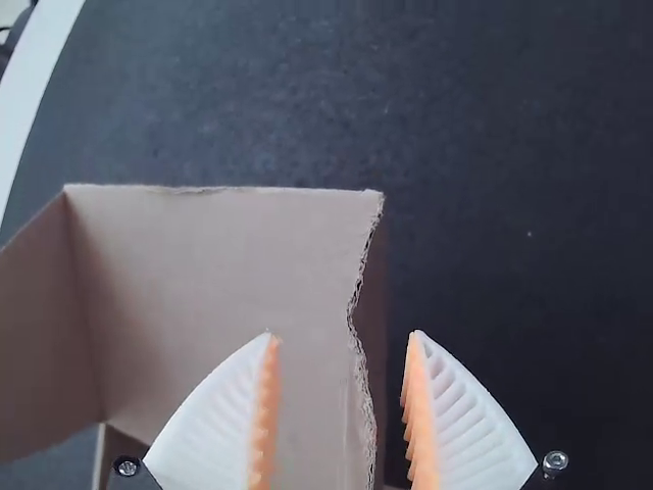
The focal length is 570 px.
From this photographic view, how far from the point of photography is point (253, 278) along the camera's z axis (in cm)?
21.8

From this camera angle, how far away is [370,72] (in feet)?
1.159

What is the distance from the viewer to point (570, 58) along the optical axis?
0.940ft

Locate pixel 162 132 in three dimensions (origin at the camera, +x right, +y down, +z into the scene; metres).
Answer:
(-0.144, -0.105, 0.443)

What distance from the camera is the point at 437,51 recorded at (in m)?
0.333

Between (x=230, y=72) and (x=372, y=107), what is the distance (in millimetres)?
142

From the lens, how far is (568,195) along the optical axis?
271mm

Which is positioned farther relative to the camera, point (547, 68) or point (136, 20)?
point (136, 20)

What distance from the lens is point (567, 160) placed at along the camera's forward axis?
275mm

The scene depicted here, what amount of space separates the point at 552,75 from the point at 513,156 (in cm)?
5.9

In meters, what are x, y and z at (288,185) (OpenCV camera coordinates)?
(-0.030, -0.046, 0.361)

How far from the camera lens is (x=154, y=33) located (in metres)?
0.502

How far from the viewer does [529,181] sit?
0.931 ft

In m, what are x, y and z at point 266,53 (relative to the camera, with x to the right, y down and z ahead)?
(-0.052, -0.157, 0.407)

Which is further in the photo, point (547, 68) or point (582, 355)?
point (547, 68)

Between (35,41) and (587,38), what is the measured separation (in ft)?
2.579

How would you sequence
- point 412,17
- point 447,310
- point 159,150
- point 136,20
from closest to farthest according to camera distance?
1. point 447,310
2. point 412,17
3. point 159,150
4. point 136,20

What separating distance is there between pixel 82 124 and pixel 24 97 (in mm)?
230

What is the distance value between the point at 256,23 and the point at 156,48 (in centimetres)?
12.7

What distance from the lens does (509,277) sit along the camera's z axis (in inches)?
10.88

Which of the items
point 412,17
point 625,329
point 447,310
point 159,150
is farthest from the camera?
point 159,150

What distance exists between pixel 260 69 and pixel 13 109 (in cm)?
48.6

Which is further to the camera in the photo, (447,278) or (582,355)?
(447,278)
